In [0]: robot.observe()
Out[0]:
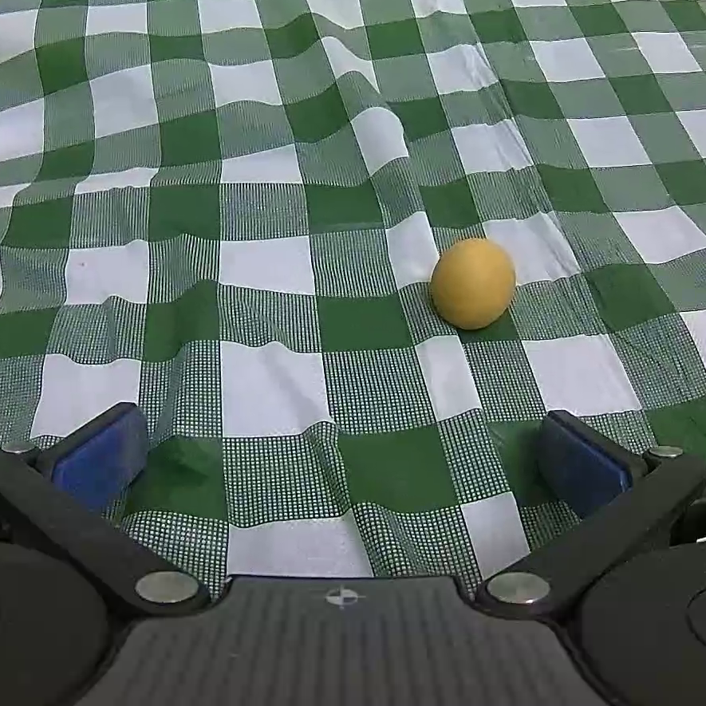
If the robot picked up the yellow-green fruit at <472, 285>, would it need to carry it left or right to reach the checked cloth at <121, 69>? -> left
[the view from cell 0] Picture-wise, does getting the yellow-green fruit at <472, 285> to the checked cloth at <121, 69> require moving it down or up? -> up
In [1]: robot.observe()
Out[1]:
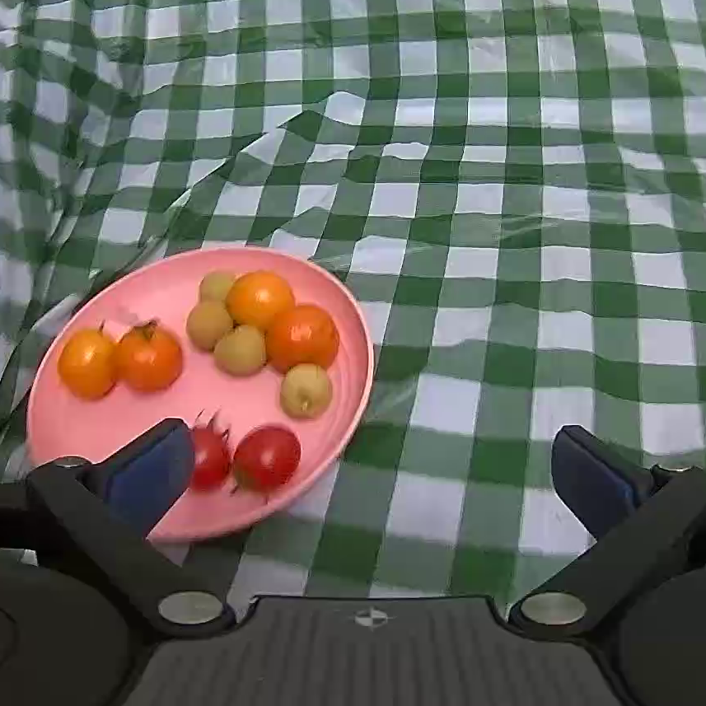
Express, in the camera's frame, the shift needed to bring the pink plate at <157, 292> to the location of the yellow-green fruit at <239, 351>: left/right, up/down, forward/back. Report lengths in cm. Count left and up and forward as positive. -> -6.5, -3.0, -5.0
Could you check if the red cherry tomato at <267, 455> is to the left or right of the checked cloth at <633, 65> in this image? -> left
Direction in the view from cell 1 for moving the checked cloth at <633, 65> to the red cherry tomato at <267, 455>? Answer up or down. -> down
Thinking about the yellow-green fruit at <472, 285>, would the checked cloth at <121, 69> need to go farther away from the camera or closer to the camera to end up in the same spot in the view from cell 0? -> closer
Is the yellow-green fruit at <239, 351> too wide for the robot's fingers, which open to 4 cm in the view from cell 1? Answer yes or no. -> no
